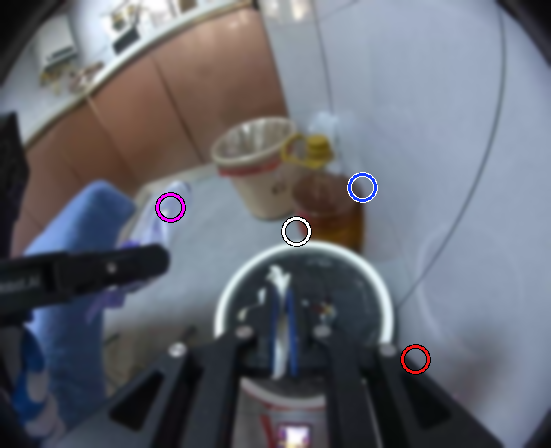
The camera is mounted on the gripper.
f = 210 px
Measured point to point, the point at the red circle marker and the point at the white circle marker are 551 millimetres apart.
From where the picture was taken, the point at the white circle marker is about 705 millimetres away.
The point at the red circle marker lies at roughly 194 millimetres from the camera.
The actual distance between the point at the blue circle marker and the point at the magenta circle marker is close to 396 millimetres.
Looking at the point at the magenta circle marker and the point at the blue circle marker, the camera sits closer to the point at the magenta circle marker.
